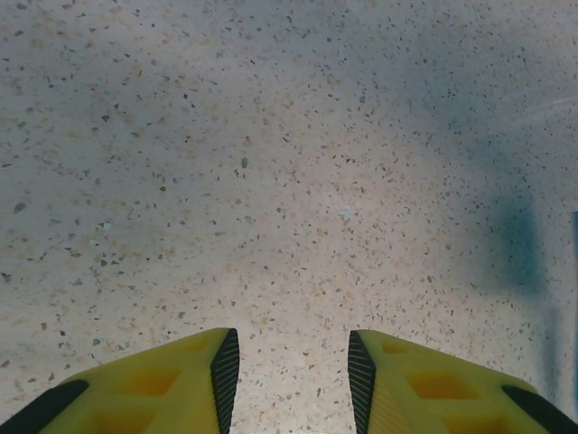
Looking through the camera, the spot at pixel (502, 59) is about 267 mm away.
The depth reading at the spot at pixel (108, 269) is 148 mm.
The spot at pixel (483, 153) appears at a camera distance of 251 mm.
